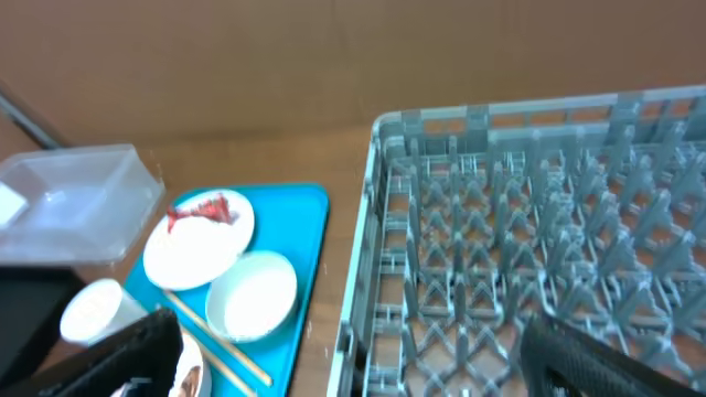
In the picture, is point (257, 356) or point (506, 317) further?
point (257, 356)

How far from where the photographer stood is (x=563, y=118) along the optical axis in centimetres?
51.2

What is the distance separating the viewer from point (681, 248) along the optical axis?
34.3cm

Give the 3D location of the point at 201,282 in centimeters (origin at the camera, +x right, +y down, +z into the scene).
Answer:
(-21.7, 12.6, 52.3)

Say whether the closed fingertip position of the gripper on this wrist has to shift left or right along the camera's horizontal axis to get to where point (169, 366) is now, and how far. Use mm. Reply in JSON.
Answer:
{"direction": "left", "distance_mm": 46}

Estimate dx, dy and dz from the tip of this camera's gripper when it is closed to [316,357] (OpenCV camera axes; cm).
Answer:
(-4.0, 15.7, 33.1)

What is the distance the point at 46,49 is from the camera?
0.681 m

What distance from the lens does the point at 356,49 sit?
58.6 centimetres

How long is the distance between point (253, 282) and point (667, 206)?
0.537m

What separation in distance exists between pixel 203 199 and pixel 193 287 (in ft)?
0.577

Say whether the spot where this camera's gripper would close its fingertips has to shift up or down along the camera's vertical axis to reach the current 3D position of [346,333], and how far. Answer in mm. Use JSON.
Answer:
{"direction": "down", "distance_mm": 98}

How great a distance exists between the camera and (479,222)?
0.472 meters

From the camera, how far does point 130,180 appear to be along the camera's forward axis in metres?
0.626

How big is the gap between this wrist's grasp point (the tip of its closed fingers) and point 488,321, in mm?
361

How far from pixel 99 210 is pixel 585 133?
2.399 feet

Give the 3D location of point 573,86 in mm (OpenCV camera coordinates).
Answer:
(364, -180, 579)

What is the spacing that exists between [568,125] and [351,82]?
0.348 metres

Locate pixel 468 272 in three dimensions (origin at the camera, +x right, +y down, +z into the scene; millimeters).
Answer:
(145, 93, 437)

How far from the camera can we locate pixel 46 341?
1.666 ft

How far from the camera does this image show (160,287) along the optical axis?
541 mm

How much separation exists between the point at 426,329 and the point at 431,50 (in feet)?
1.375

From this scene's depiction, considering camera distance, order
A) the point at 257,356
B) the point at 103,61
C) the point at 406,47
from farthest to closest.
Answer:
the point at 103,61 → the point at 406,47 → the point at 257,356

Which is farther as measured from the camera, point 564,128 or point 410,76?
point 410,76

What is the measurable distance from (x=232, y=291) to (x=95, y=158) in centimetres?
42.0

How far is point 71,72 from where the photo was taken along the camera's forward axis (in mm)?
714

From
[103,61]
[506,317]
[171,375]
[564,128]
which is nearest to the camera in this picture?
[171,375]

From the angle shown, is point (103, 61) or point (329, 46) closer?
point (329, 46)
